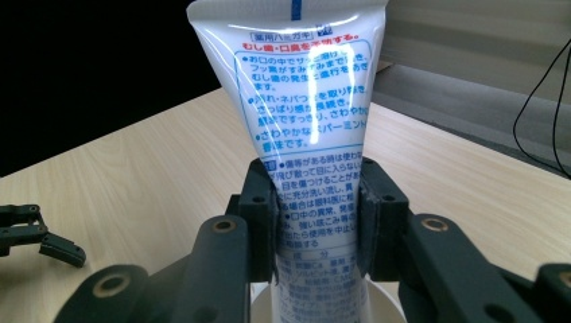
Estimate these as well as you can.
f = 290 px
Q: Nearer to camera: the point at column 340, row 30, or the point at column 124, row 143?
A: The point at column 340, row 30.
Q: In this picture, how far from the camera is the point at column 455, row 113? [cm]
A: 150.0 centimeters.
Q: From this vantage point, how far off is the point at column 80, row 210? [cm]
A: 34.7 centimeters.
Q: does the point at column 124, row 159 exceed 20 centimeters in distance from the camera
A: Yes.
Q: Checking: how far is the point at column 30, row 299 from my camera right now? [cm]
A: 26.4 centimeters.
Q: Could you tell me how far apart the point at column 124, row 143 and the point at column 80, row 210 really are? [cm]
A: 13.5 centimeters.
Q: How far is the point at column 455, row 113 located from the point at column 30, row 299? [cm]
A: 170.2 centimeters.
Q: Work out how far the point at column 556, row 38 is from the camera's viewpoint. [cm]
A: 95.7 centimeters.
